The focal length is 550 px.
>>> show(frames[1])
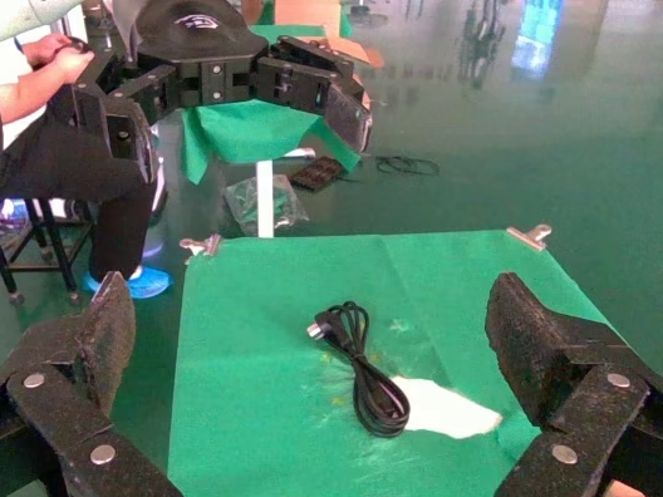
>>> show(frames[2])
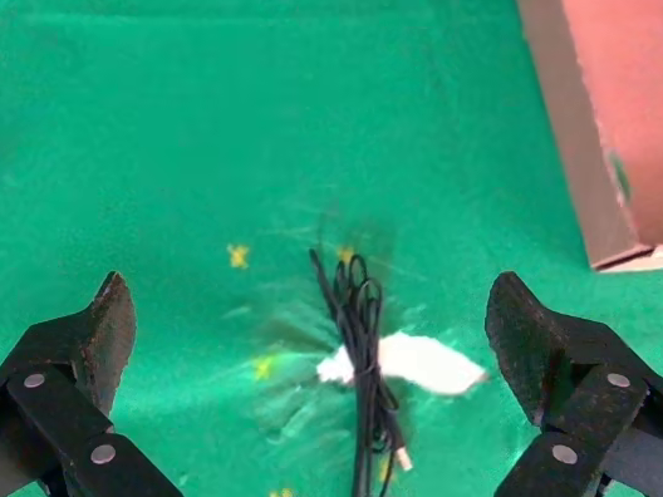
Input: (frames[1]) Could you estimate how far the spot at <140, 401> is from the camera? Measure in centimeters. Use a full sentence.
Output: The spot at <140, 401> has a depth from the camera of 134.7 cm.
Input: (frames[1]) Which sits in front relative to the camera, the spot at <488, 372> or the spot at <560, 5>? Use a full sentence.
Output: Of the spot at <488, 372> and the spot at <560, 5>, nearest the camera position is the spot at <488, 372>.
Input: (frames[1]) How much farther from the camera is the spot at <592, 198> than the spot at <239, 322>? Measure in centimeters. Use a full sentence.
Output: The front-to-back separation from the spot at <239, 322> back to the spot at <592, 198> is 159.9 cm.
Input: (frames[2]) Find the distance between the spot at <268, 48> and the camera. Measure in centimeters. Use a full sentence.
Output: Seen from the camera, the spot at <268, 48> lies at a depth of 37.7 cm.
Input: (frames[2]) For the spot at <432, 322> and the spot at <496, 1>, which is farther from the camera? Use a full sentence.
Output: Of the spot at <432, 322> and the spot at <496, 1>, the camera is farther from the spot at <496, 1>.
